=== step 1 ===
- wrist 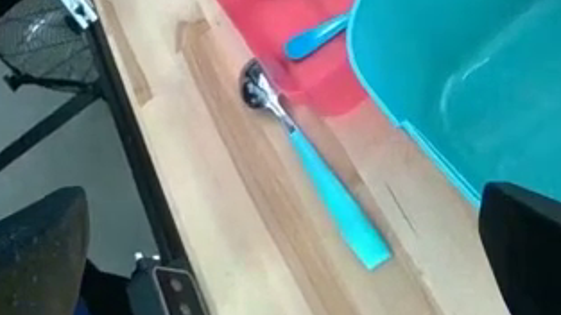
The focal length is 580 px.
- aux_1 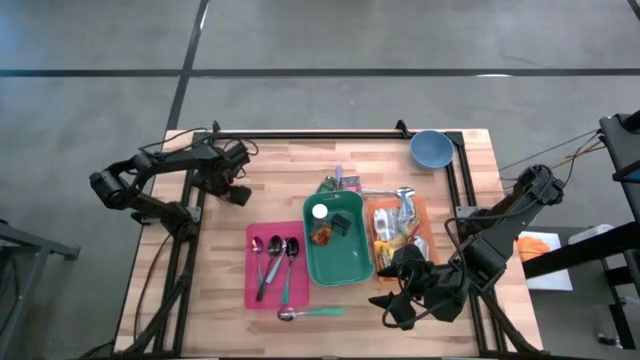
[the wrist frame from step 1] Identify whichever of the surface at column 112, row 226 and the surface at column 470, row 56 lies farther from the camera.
The surface at column 112, row 226
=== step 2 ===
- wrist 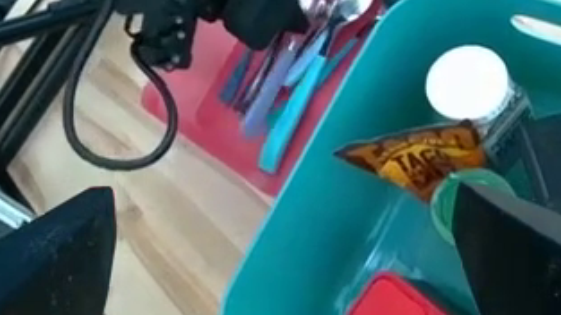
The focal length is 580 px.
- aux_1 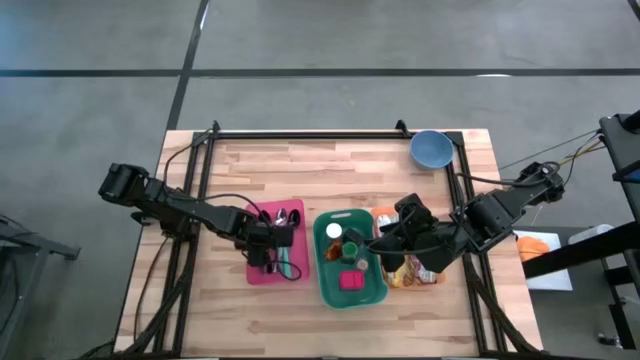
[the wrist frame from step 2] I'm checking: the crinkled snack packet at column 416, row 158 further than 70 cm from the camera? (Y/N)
N
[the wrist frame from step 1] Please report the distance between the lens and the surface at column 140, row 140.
49.5 cm
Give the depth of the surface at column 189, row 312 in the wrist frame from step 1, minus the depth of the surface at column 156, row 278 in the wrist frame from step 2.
-14.9 cm
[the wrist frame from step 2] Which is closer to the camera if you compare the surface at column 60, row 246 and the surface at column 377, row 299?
The surface at column 60, row 246
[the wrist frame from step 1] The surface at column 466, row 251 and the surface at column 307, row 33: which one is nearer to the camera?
The surface at column 466, row 251
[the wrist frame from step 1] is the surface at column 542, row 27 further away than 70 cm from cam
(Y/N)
N
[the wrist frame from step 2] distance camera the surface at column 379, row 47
36.6 cm
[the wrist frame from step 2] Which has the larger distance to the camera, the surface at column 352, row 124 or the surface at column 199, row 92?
The surface at column 199, row 92
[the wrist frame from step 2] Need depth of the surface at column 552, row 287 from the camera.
8.3 cm
